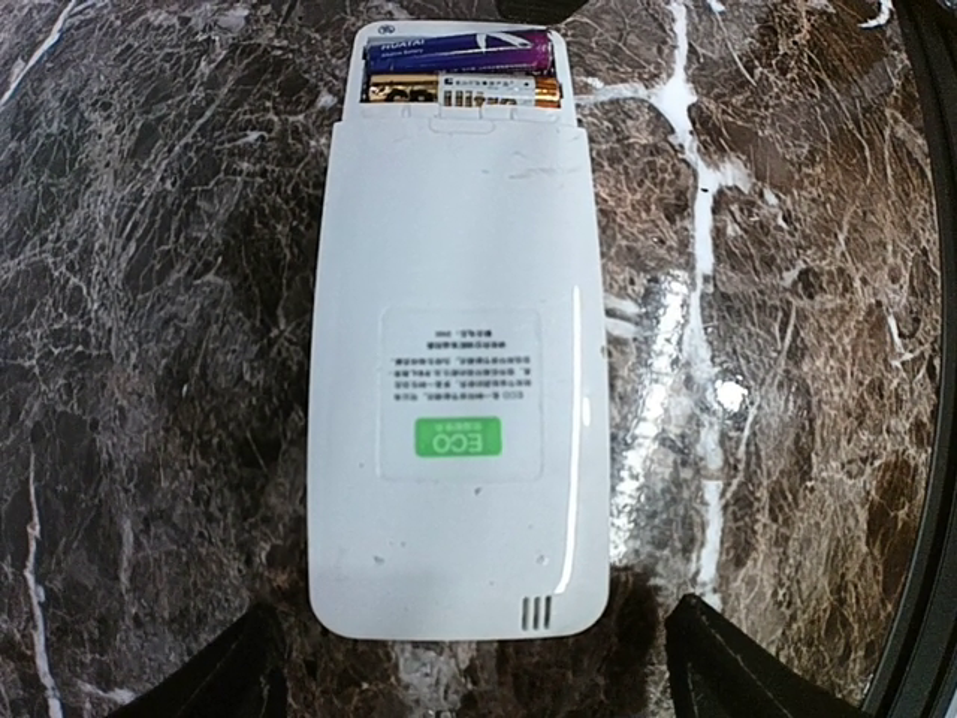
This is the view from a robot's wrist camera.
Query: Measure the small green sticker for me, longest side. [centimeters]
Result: 1.5 centimetres.
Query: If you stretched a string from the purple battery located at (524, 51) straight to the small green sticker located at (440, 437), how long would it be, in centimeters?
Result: 8.6 centimetres.
